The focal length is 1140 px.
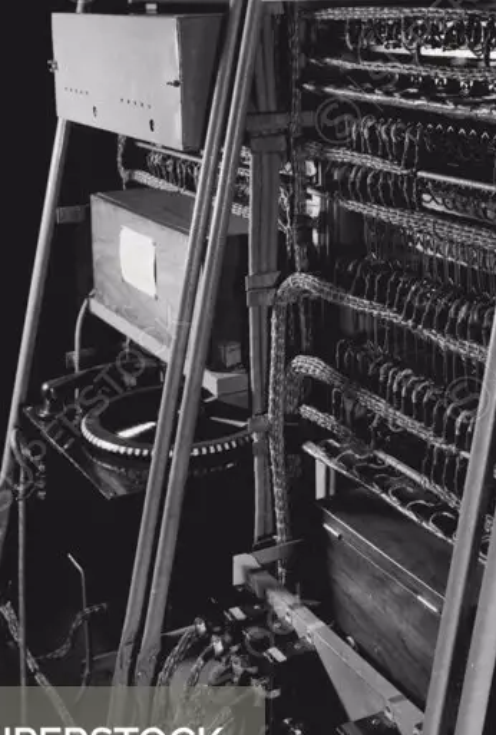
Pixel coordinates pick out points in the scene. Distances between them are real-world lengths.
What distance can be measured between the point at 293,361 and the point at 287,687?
0.64 meters

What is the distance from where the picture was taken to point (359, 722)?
2.10m

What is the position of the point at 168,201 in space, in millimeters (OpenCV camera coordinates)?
(-198, -417, 2862)

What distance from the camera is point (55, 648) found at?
12.2 ft

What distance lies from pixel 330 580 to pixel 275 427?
0.35 m

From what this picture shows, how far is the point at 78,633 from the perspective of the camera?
3686mm

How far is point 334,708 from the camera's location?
7.60 feet

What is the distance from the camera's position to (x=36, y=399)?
11.8 feet

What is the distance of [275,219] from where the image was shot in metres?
2.35

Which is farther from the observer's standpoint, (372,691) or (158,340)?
(158,340)

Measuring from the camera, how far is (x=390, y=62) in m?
2.01

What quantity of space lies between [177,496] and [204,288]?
400 millimetres

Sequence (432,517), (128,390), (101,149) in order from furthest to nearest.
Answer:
(101,149) > (128,390) > (432,517)

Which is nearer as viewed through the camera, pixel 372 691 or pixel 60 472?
pixel 372 691

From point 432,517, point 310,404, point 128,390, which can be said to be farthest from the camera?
point 128,390

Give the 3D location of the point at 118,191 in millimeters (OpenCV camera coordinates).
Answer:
(-342, -468, 3032)

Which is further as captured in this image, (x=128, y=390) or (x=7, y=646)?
(x=7, y=646)

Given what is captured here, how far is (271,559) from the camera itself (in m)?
2.49

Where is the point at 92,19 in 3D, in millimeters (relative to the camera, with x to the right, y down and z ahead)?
(-343, -768, 2506)

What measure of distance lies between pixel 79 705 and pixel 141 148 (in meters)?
1.53

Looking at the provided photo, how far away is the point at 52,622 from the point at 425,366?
2052 mm

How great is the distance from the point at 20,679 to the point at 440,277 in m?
1.80

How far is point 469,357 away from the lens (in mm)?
1803
